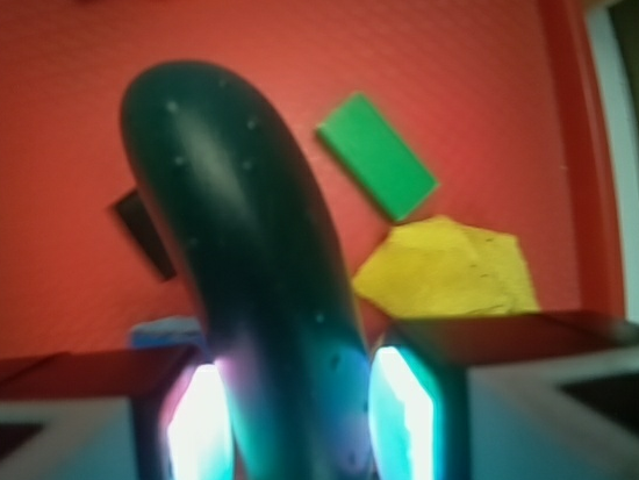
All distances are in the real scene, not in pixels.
1. How far is the spot at (66, 272) away from the spot at (287, 93)?
5.6 inches.
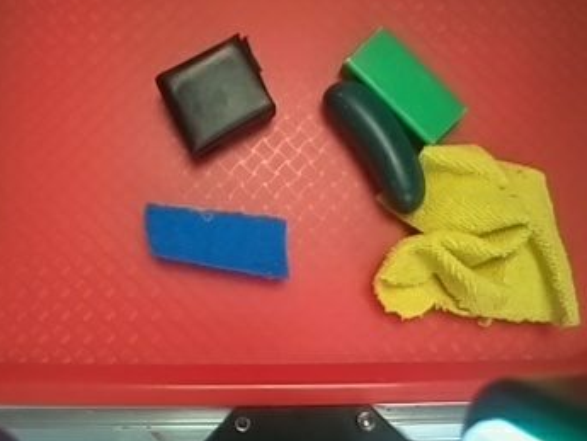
2. How far is the spot at (303, 24) away from the spot at (245, 309)?
6.0 inches.
